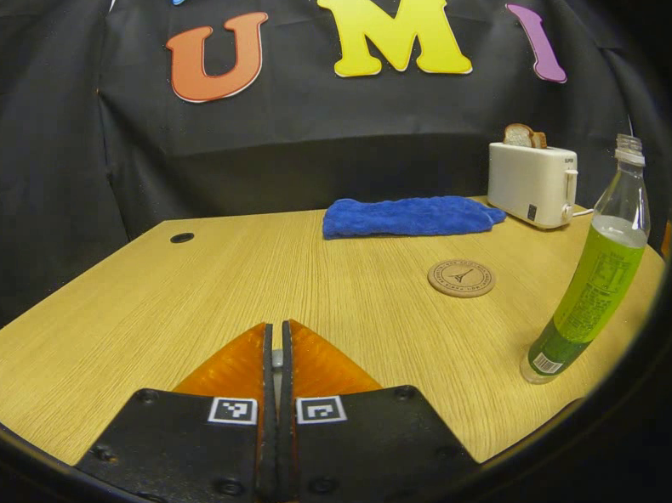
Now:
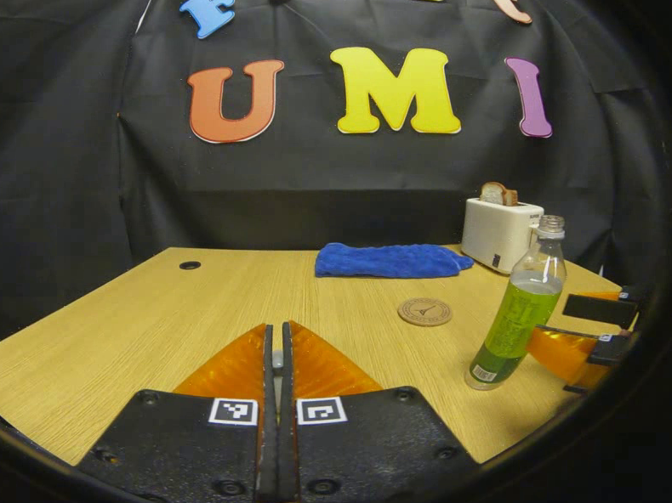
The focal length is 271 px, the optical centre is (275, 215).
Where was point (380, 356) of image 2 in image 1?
[410, 340]
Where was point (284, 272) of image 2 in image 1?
[287, 236]
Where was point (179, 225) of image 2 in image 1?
[172, 194]
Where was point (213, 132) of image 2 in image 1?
[198, 91]
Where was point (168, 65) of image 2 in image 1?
[144, 36]
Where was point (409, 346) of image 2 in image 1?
[447, 323]
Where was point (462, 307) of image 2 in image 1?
[504, 270]
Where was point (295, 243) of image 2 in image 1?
[299, 203]
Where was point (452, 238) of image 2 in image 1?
[477, 189]
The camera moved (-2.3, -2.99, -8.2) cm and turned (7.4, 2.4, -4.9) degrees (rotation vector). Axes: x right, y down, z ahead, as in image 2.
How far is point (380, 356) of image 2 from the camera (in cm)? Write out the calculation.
Same point in image 1: (410, 340)
Lens distortion: too large to triangulate
Estimated depth: about 26.5 cm
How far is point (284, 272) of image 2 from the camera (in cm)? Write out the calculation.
Same point in image 1: (287, 236)
Lens distortion: too large to triangulate
Estimated depth: about 58.3 cm
